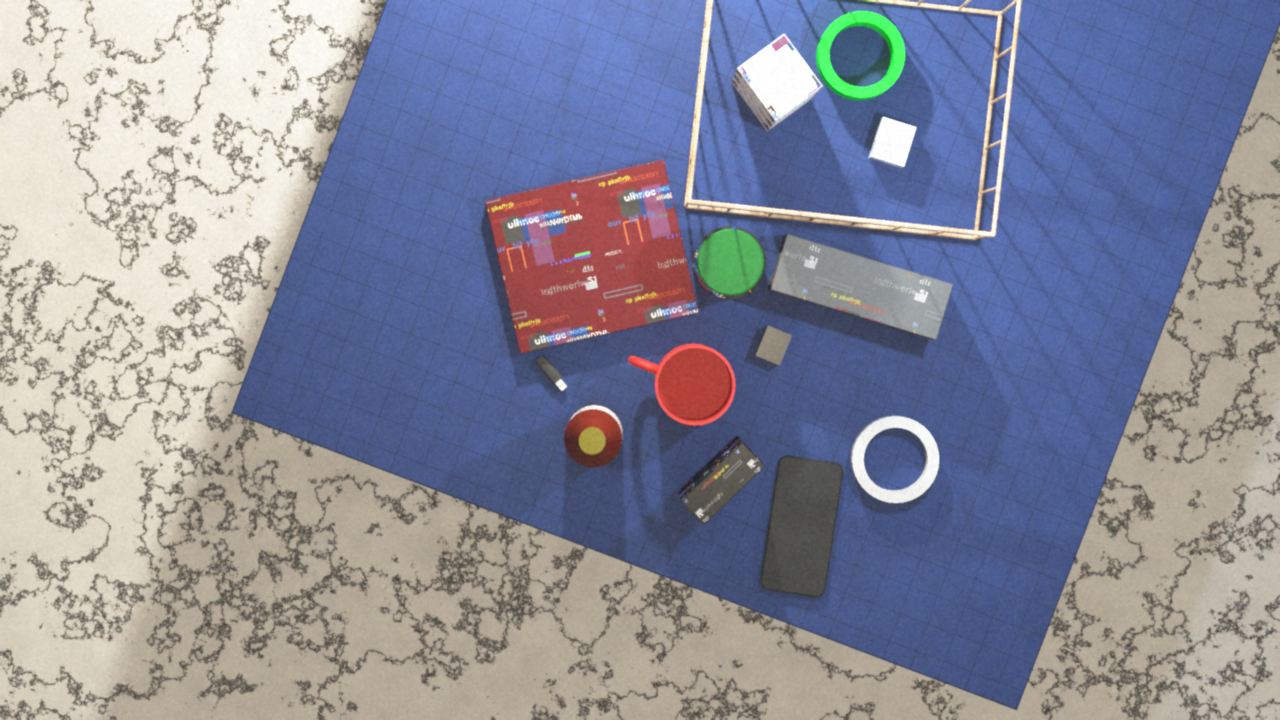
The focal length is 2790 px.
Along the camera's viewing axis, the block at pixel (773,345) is 3.28 m out.
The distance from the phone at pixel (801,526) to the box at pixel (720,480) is 0.20 m.
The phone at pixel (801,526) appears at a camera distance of 3.30 m.
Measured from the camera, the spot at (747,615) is 3.92 m away.
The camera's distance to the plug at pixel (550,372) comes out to 3.29 m.
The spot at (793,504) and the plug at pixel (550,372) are 0.33 m apart.
